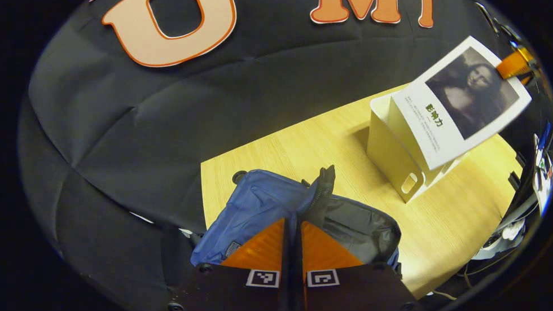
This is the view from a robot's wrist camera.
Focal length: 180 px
Operator: Depth reading at the bookshelf at pixel <394, 146>, in centimeters?
Robot: 35.4 centimeters.
Operator: Is the gap between the camera and the schoolbag at pixel <264, 206> smaller than 20 centimeters?
Robot: No.
Operator: Which of pixel <334, 131> and pixel <263, 43> is the camera farther from?
Robot: Pixel <334, 131>.
Operator: Could you estimate how far pixel <263, 47> is from the camera, in centimeters?
Robot: 36.6 centimeters.
Operator: What distance is pixel <347, 144> from the camera at, in centimeters?
Robot: 54.6 centimeters.
Operator: How far away from the viewer does pixel <254, 14> sit, in centimeters?
Robot: 27.5 centimeters.
